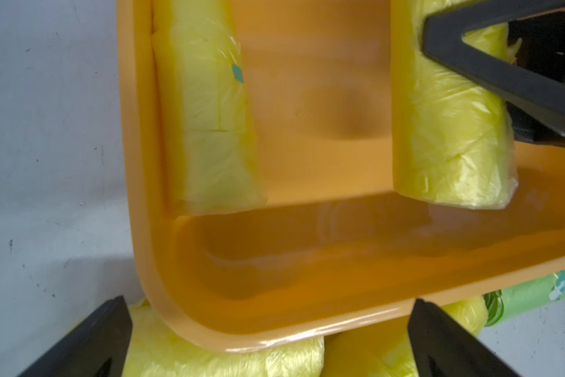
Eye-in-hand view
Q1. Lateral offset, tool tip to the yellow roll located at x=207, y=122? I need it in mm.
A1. Just about 42 mm left.

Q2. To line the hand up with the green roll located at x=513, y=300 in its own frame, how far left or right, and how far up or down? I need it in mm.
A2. Move the gripper 156 mm right and 77 mm down.

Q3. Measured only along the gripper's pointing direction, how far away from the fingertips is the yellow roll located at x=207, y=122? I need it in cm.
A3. 8.6 cm forward.

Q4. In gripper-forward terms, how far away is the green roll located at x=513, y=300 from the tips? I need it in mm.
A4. Approx. 66 mm.

